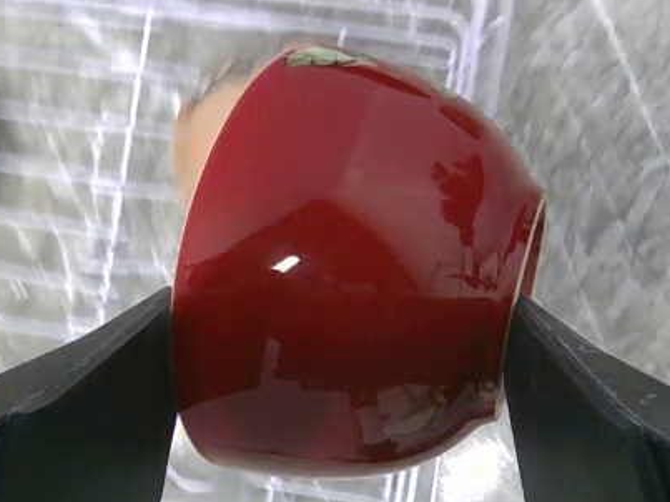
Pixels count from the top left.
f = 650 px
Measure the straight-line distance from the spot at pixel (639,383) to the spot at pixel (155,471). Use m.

Looks like 0.089 m.

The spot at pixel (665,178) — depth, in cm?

Approximately 35.8 cm.

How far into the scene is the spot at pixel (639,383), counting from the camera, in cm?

Estimated at 9.2 cm.

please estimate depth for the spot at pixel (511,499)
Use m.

Close to 0.362 m.

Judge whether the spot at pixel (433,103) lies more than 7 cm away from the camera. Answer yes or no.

yes

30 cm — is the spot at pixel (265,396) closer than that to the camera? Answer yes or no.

yes

